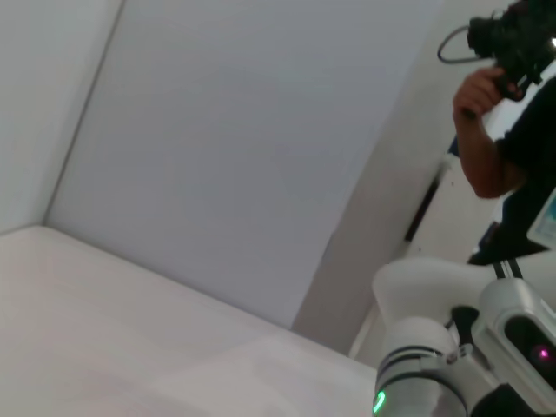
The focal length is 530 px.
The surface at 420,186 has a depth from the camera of 1503 millimeters.
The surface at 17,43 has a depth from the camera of 542 millimeters.
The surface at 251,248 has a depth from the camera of 741 millimeters.
